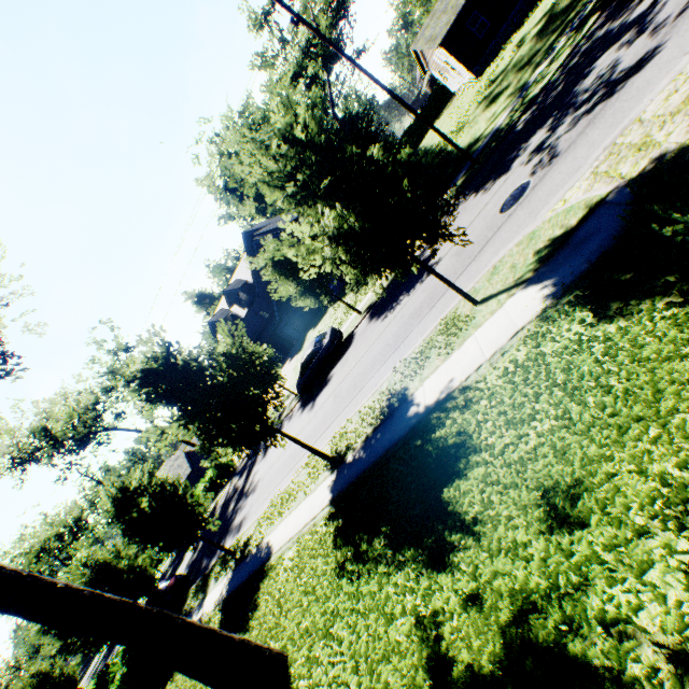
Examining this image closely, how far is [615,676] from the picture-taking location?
233cm

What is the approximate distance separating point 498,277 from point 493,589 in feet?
21.6

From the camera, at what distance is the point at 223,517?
24.5m

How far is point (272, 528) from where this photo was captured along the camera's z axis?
1278cm

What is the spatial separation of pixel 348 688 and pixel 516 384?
4.91 meters

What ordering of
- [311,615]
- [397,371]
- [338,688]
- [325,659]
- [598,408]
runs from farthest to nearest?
[397,371] → [311,615] → [325,659] → [338,688] → [598,408]

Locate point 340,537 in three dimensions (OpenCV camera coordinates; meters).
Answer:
(-0.08, 4.32, 7.70)

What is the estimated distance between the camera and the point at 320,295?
20203mm

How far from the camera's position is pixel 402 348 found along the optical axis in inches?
460

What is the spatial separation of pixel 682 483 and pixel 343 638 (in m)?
5.12

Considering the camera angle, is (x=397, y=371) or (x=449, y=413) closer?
(x=449, y=413)

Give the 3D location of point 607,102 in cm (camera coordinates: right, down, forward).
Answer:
(646, -593, 845)

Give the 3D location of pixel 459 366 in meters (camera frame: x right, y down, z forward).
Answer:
(2.52, 0.48, 7.56)

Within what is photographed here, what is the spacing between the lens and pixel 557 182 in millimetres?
8469

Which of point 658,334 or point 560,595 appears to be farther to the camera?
point 658,334

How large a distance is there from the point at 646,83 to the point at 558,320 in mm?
6232

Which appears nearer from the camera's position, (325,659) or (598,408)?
(598,408)

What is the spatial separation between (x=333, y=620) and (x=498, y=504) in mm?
3821

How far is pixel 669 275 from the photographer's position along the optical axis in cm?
434

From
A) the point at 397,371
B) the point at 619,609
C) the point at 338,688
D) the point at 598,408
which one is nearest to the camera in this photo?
the point at 619,609

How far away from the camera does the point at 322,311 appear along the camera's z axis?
116 ft

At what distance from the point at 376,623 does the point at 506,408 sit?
3.70 meters

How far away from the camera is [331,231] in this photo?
7078 mm
